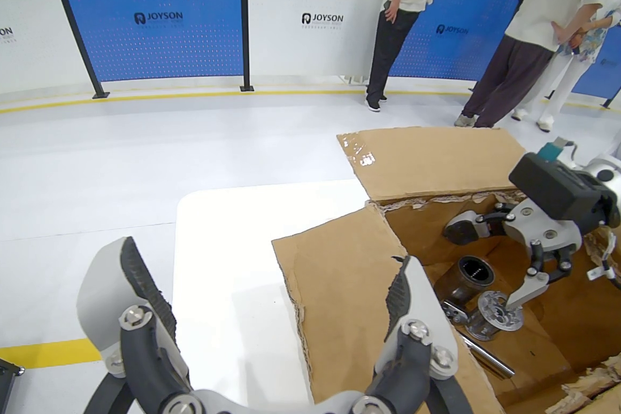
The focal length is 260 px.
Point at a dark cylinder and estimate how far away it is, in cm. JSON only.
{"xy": [470, 275], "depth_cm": 36.0}
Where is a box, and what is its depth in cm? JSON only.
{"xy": [335, 283], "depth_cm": 24.0}
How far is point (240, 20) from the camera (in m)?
2.288
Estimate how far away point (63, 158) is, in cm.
175.8
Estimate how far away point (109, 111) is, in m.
2.242
